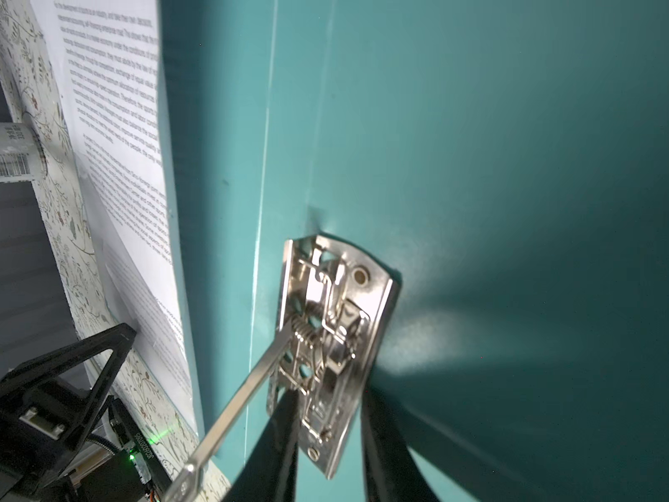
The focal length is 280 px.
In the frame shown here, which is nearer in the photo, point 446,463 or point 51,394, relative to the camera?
point 446,463

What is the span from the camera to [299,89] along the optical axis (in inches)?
2.88

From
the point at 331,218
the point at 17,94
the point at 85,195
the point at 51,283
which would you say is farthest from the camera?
the point at 51,283

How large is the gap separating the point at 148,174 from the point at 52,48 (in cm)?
14.3

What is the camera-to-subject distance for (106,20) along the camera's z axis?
131 millimetres

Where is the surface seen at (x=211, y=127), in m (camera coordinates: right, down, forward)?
(-0.043, -0.040, 0.097)

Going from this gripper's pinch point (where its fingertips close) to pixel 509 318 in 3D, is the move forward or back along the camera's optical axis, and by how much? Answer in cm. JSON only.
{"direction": "back", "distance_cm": 3.4}

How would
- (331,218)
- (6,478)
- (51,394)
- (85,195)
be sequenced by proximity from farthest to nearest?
(85,195), (51,394), (6,478), (331,218)

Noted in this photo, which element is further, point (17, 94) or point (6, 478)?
point (17, 94)

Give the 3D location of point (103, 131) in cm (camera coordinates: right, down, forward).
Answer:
(-14.6, -7.1, 17.4)

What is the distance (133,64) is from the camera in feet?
0.409

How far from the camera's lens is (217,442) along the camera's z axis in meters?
0.084

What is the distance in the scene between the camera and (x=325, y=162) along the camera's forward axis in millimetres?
76

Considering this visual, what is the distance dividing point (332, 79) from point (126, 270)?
0.758 feet

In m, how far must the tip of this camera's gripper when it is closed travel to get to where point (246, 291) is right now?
0.053

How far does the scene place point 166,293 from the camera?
18.1 cm

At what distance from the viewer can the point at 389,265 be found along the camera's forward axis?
0.074m

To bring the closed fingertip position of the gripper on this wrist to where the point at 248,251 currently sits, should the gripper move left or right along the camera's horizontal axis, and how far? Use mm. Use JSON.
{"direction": "left", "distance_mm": 31}

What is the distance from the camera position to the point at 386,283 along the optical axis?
0.075 metres

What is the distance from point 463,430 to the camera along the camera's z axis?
7.5 cm

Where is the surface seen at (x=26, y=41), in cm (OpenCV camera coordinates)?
(-26.1, -16.7, 23.1)

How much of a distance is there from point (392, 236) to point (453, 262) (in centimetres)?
1.5

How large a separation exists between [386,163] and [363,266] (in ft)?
0.087

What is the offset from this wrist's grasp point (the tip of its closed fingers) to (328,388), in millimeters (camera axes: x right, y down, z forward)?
(0, -5, 1)

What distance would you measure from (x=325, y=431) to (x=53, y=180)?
1.281ft

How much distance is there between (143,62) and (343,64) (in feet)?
0.346
